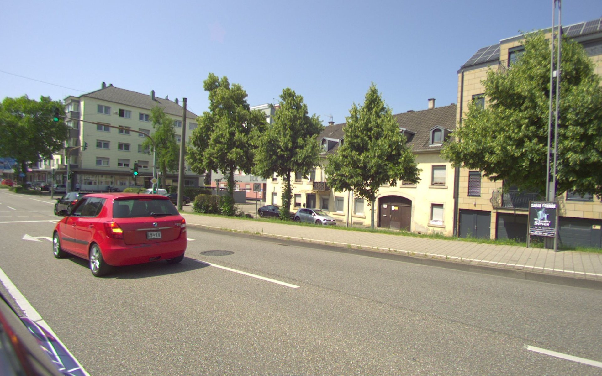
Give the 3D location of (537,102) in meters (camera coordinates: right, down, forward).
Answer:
(8.10, -2.75, 10.48)

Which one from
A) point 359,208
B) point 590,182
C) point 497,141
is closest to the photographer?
point 590,182

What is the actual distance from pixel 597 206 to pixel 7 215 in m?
34.3

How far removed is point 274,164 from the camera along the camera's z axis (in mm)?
19867

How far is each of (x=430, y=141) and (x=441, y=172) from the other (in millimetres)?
2582

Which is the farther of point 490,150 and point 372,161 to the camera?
point 372,161

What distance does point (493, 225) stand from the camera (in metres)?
21.2

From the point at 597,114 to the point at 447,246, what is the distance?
5616mm

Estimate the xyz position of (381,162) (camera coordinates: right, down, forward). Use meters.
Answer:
(3.91, -1.07, 14.31)

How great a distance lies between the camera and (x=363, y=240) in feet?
33.2

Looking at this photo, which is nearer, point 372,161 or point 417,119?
point 372,161

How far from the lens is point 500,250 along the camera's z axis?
26.4 ft

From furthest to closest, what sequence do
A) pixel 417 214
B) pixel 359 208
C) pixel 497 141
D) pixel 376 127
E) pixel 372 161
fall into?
pixel 359 208 > pixel 417 214 > pixel 376 127 > pixel 372 161 > pixel 497 141

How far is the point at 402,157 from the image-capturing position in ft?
52.7

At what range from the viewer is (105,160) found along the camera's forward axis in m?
53.1

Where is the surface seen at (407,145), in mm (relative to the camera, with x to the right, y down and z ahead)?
(5707, -2083, 16114)

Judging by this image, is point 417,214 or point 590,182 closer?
point 590,182

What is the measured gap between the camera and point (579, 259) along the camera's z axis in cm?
693

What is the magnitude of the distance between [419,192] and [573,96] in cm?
1600

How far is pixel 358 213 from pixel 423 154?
799 cm

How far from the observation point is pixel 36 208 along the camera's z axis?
24809 mm

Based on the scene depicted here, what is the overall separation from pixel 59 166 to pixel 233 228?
63.7 meters

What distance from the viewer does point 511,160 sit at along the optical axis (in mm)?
10416
